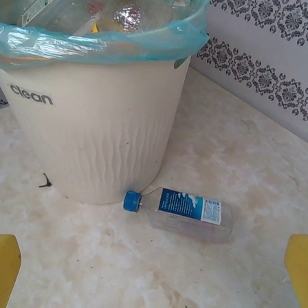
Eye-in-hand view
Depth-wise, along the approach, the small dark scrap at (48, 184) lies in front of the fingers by 32 centimetres.
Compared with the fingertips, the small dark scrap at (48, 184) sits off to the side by 18 centimetres to the left.
